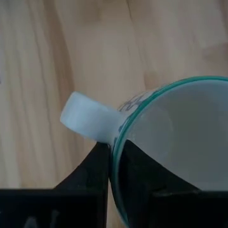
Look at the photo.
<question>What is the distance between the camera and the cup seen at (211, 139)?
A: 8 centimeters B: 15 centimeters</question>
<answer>B</answer>
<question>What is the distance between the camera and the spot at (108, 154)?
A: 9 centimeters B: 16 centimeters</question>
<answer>A</answer>
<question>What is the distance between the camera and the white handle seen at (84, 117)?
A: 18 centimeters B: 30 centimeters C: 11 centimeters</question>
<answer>C</answer>
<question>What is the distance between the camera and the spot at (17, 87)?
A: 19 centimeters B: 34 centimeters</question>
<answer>B</answer>
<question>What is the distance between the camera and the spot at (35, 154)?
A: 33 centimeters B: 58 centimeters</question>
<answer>A</answer>
